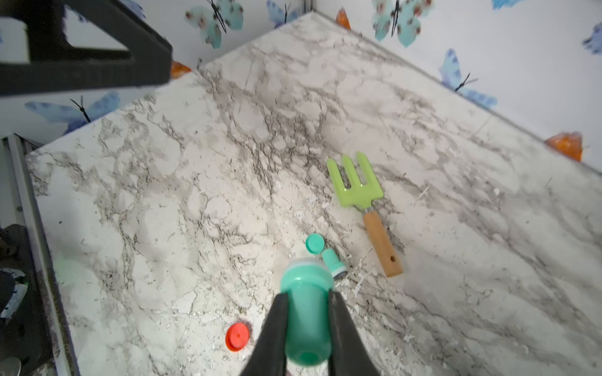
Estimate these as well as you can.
Prompt: Left or right: which way does the red cap seen at (237, 334) travel to reach the green hand rake seen at (358, 196) in this shot?
Response: Right

Prompt: On screen, is the red cap seen at (237, 334) positioned down or up compared with the green hand rake seen at (358, 196)?
Response: Down

Prompt: How do I get the green hand rake seen at (358, 196) to the location of the teal cap seen at (314, 242)? Answer in camera directions: left/right, up/down, forward/back.
Response: Left: 68mm, down: 58mm, back: 27mm

Prompt: Is the red cap seen at (237, 334) more than 40mm in width?
Response: No

